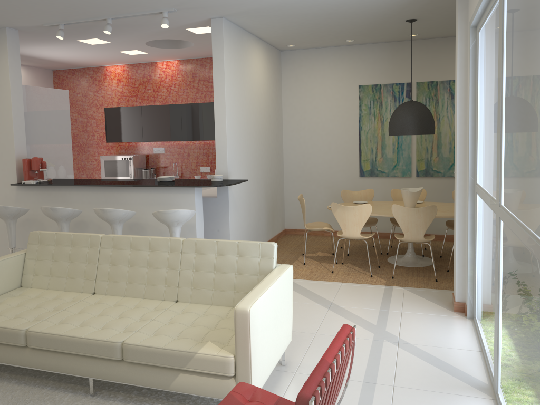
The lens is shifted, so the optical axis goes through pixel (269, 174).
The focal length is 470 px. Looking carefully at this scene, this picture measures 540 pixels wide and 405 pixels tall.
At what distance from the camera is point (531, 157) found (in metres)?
2.12

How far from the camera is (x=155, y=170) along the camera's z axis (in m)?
8.97

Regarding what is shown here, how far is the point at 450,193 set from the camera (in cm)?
738

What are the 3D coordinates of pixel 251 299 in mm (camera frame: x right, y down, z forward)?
(-111, 760, 2853)

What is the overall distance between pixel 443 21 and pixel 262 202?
11.7 ft

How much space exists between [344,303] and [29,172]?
4.23 m

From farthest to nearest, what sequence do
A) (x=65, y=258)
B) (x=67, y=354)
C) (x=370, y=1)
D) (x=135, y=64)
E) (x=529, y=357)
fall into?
(x=135, y=64) > (x=370, y=1) > (x=65, y=258) > (x=67, y=354) > (x=529, y=357)

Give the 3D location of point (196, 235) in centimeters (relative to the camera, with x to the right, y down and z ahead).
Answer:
(-83, 70, 533)

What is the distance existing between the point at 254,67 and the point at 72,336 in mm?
4628

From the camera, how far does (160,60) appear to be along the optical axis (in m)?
8.75

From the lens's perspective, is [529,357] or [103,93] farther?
[103,93]

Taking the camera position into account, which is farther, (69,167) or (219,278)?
(69,167)

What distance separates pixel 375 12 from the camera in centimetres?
564

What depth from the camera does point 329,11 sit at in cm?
554

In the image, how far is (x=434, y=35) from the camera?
709 centimetres

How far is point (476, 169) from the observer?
4138 mm

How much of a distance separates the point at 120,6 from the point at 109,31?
1.67ft

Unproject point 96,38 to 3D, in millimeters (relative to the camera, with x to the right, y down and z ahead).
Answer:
(-2509, -1966, 6741)

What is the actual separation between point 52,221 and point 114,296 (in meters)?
2.58

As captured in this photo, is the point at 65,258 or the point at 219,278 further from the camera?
the point at 65,258

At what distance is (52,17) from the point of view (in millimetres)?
5511

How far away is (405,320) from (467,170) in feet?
4.94

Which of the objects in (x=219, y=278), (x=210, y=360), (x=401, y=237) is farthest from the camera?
(x=401, y=237)
